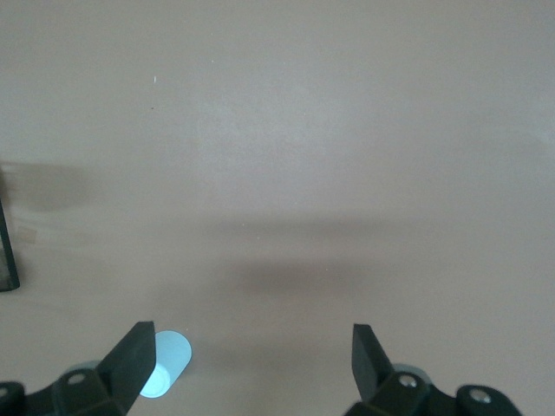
The real-world distance between the spot at pixel column 280, row 260 and the spot at pixel column 304, row 97 is approximately 260 millimetres.
Checking the spot at pixel column 388, row 389 against the spot at pixel column 304, row 97, the one with less depth is the spot at pixel column 388, row 389.
The depth of the spot at pixel column 280, row 260 is 548 millimetres.
A string stretched from the spot at pixel column 160, row 334 to the spot at pixel column 83, row 79 would measure 425 millimetres.
The estimated depth of the spot at pixel column 160, row 334 from the camera is 559 millimetres.
The distance between the camera and the spot at pixel column 173, row 119 comes out to 519 millimetres.
The estimated depth of the spot at pixel column 350, row 66 from the camera is 510 millimetres.
